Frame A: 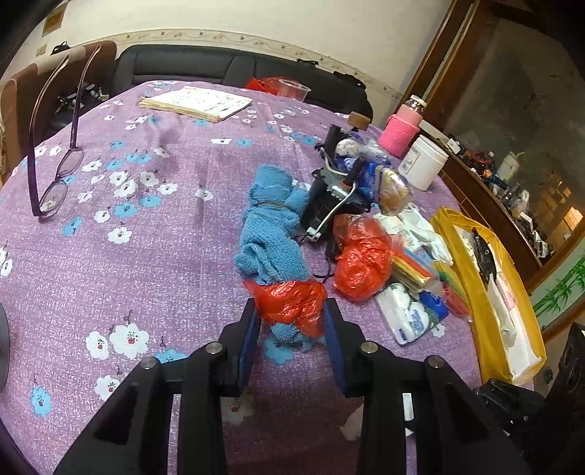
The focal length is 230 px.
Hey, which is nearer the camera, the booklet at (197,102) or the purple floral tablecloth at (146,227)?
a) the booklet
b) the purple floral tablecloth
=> b)
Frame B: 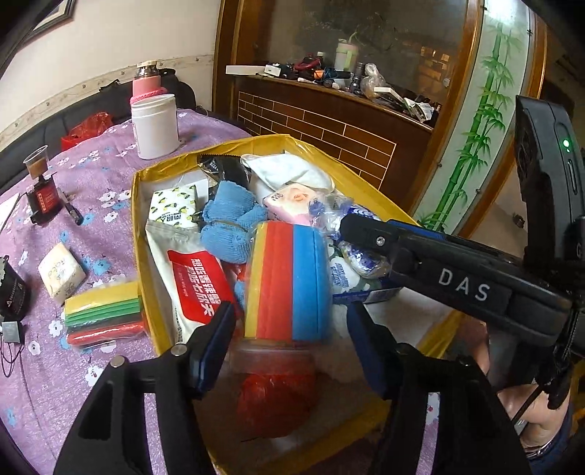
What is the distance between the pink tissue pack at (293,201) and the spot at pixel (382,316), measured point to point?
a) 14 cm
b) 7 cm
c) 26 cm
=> a)
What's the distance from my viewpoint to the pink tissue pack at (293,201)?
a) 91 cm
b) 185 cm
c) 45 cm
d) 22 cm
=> d)
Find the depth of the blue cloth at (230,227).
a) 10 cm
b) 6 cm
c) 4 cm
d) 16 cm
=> d)
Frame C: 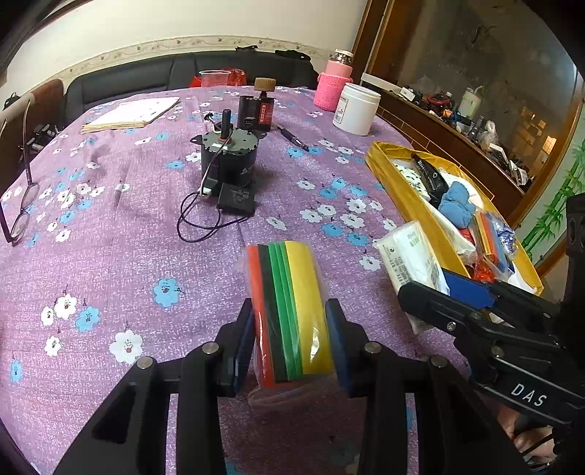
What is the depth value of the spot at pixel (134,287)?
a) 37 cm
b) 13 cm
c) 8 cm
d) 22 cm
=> b)
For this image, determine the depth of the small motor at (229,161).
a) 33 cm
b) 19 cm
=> b)
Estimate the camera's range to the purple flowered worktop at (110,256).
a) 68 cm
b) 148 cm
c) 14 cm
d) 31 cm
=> c)
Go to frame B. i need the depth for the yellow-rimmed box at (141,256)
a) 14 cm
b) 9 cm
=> a)
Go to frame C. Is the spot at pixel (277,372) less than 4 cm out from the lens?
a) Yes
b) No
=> b)
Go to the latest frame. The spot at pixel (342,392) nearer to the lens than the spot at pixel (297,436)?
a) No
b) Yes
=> a)
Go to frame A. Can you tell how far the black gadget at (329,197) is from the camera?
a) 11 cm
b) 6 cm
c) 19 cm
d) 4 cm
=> c)
